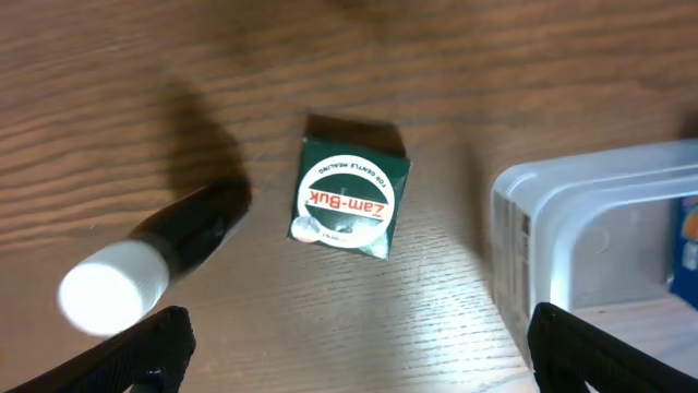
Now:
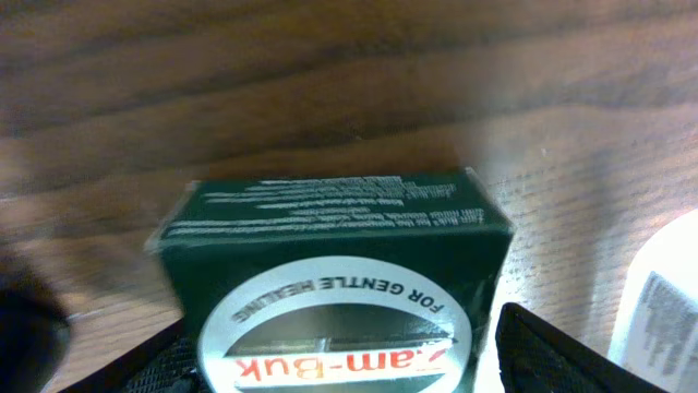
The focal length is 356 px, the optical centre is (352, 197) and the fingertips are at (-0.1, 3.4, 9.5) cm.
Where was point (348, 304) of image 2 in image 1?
[356, 175]
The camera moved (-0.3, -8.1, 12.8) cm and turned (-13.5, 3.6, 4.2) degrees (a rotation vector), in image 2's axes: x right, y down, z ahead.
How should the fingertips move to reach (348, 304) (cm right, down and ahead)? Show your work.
Match in image 1: (356, 175)
Lens distortion: small
Corrected for the turn = (356, 175) rotated by (13.5, -3.6, -4.2) degrees = (328, 88)
Parallax in y = 88 - 304 = -216 px
Pixels from centre = 88 - 197 = -109 px
Depth = (focal length · move down - pixels from centre · move ahead) / parallax = (356 · (-8.1) - (-109) · 12.8) / (-216) = (-2883.6 - (-1395.2)) / (-216) = -1488.4 / (-216) = 6.9 cm
Right of the camera = (x - centre x) · depth / focal length = (348 - 352) · 6.9 / 356 = -0.1 cm
Down from the camera = (y - centre y) · depth / focal length = (304 - 197) · 6.9 / 356 = 2.1 cm
From the fingertips = (right, down, depth) - fingertips = (-0.1, 2.1, 6.9) - (-0.1, 3.4, 9.5) = (0.0, -1.3, -2.6) cm
Would closing now pinch that exact spot? no
